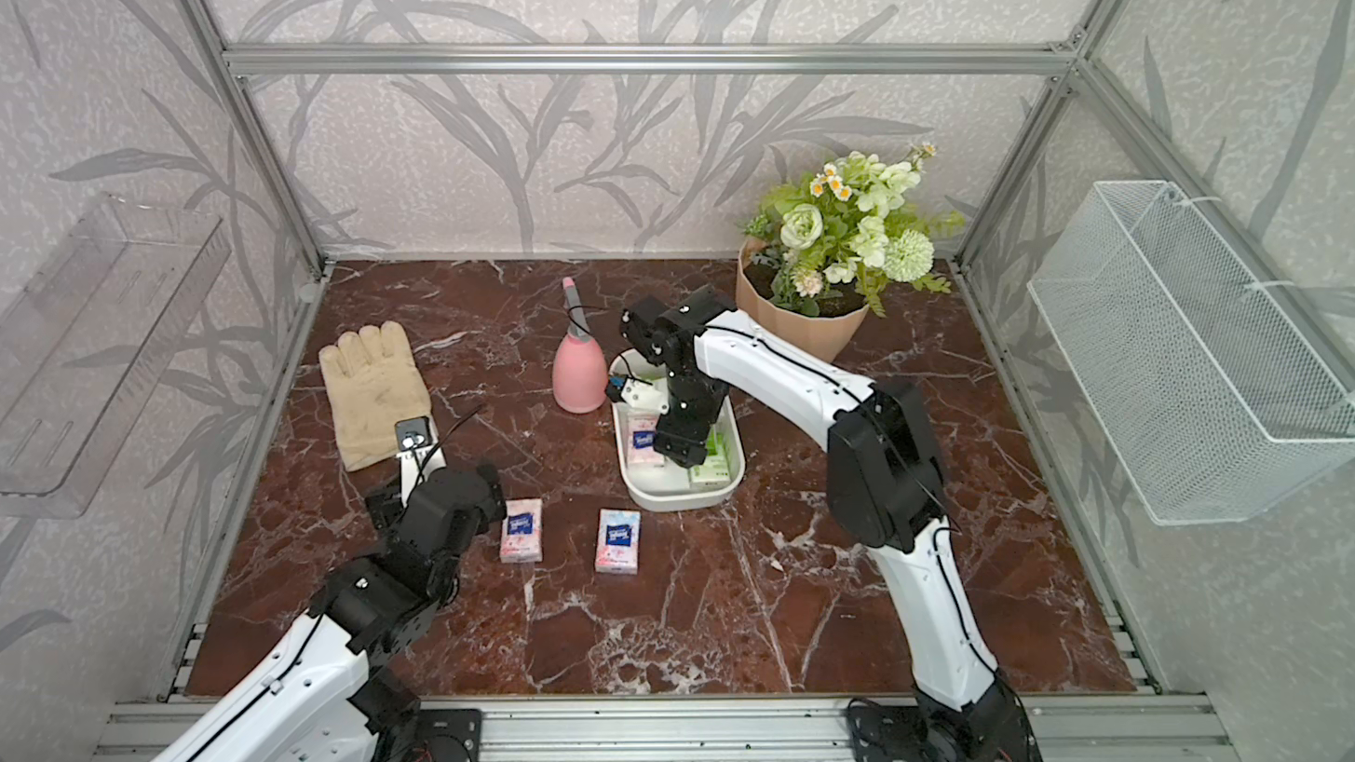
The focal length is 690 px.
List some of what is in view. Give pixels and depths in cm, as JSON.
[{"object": "aluminium cage frame", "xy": [940, 750], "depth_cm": 66.5}]
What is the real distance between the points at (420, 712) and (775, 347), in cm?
50.5
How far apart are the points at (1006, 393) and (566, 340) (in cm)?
69.0
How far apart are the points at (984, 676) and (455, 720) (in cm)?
55.0
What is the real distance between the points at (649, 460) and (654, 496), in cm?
7.4
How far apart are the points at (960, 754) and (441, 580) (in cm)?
51.5
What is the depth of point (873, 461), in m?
0.559
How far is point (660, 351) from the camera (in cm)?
72.0
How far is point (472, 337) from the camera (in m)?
1.124
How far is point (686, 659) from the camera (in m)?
0.809
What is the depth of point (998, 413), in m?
1.033
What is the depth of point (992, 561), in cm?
88.8
